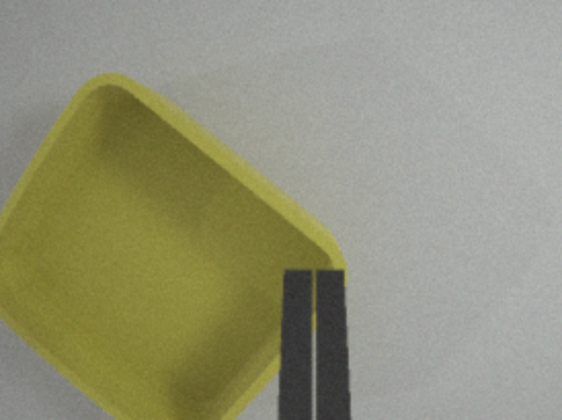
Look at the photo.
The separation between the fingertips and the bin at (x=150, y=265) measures 21.5 cm.
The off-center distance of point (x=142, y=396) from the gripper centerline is 11.6 cm left.
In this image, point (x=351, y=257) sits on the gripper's right.
